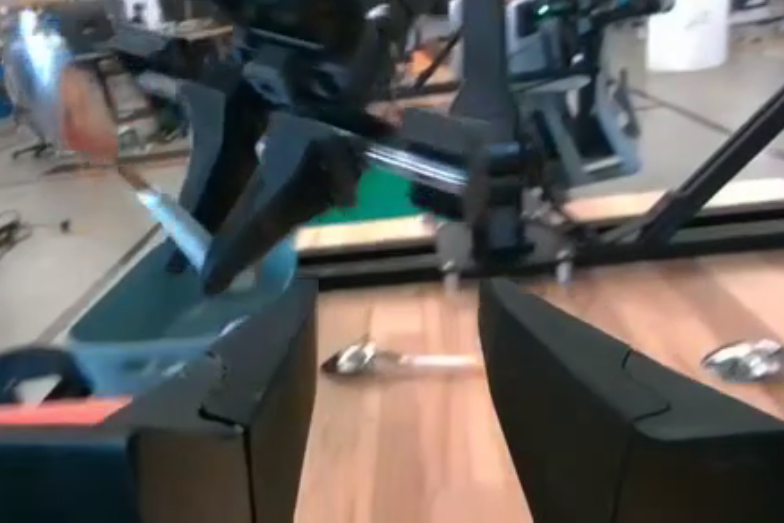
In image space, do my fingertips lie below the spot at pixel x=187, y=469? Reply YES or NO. NO
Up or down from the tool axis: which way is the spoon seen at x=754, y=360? down
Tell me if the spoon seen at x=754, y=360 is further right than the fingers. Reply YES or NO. YES
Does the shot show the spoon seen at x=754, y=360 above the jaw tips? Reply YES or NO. NO
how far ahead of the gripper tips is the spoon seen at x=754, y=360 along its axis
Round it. 10in
